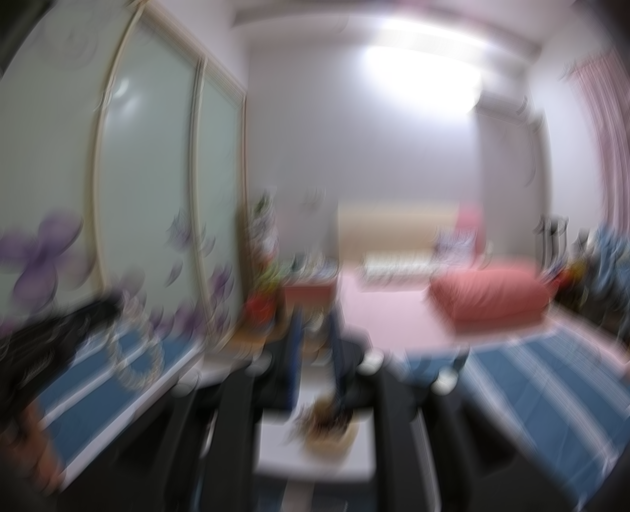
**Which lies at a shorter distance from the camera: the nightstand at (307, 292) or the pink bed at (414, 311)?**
The pink bed

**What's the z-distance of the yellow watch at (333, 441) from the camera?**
0.20 meters

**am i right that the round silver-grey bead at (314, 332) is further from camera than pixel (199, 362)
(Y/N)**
N

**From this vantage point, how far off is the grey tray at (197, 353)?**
0.37 meters

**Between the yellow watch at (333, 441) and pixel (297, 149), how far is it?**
2.33 meters

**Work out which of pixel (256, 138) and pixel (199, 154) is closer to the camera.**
Pixel (199, 154)

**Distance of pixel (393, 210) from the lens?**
2.11 meters

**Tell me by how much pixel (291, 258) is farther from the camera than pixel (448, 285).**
1.20 meters

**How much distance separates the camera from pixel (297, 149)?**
2.18 meters

